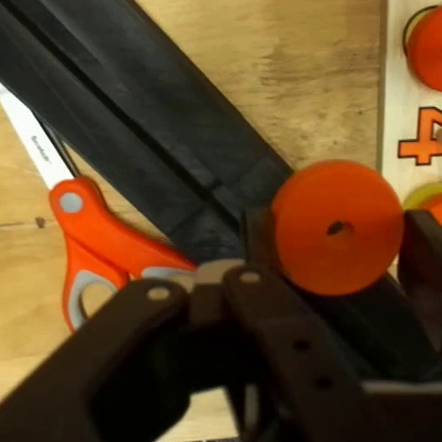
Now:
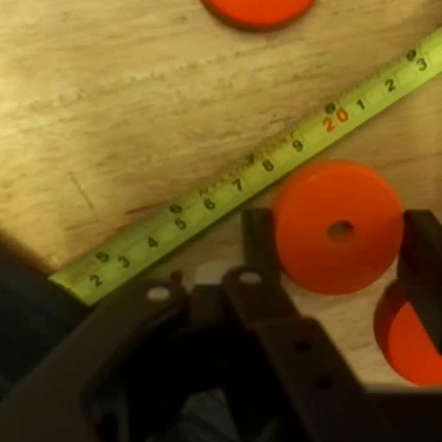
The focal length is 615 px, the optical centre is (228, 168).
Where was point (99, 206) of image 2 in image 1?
out of view
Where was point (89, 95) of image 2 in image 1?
out of view
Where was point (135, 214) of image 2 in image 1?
out of view
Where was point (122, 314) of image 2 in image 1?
on the gripper
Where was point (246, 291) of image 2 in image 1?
on the gripper
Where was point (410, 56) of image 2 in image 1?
out of view
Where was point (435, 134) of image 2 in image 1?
out of view
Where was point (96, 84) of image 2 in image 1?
out of view
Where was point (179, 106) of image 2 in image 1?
out of view
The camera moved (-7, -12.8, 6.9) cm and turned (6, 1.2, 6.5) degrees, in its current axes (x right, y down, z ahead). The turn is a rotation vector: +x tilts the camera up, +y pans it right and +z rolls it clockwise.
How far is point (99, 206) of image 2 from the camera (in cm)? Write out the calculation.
Same point in image 1: out of view, so can't triangulate
Estimated depth ≈ 17.9 cm
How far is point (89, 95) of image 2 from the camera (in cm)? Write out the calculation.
Same point in image 1: out of view, so can't triangulate
Estimated depth ≈ 17.0 cm
